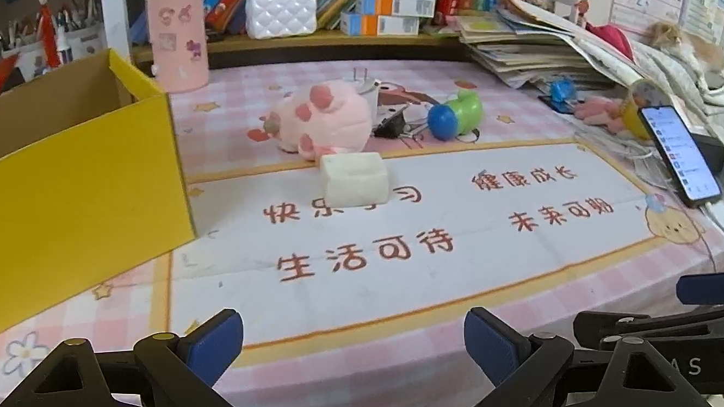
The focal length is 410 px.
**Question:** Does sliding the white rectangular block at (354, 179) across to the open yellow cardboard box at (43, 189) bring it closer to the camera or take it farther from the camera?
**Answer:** closer

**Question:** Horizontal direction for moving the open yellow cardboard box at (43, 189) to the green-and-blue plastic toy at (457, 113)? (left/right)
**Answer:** right

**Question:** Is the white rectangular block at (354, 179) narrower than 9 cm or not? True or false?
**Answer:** true

